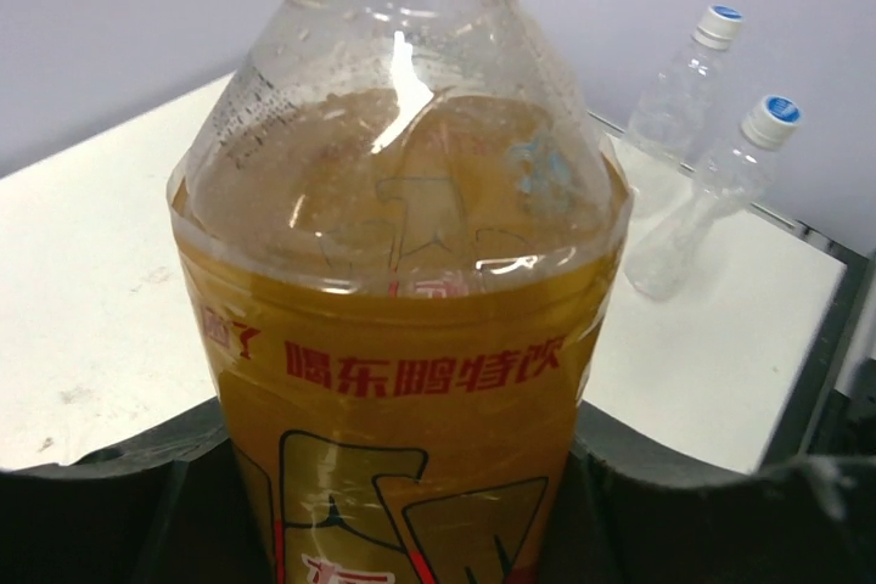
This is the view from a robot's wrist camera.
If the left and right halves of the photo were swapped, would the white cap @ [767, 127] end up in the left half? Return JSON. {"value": "yes"}
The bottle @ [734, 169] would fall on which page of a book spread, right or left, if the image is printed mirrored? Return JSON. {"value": "left"}
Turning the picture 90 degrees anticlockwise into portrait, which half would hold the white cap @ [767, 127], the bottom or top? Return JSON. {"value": "top"}
